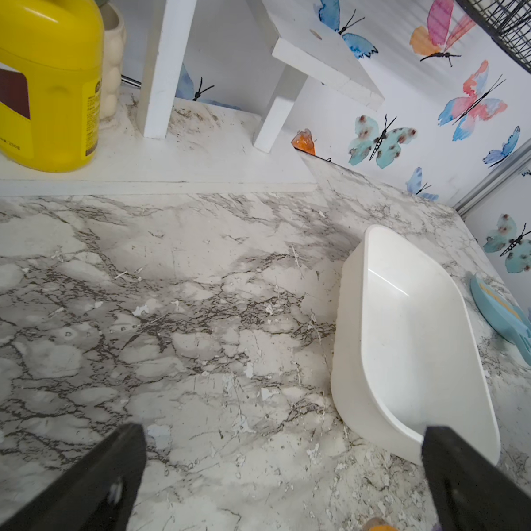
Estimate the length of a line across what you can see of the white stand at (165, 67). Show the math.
Real size ≈ 3.2 cm
Edges: (145, 63), (180, 70)
Size in the image = √((180 - 145)² + (70 - 63)²) = 36 px
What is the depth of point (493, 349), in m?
0.483
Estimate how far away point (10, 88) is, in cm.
18.8
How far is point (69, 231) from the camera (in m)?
0.239
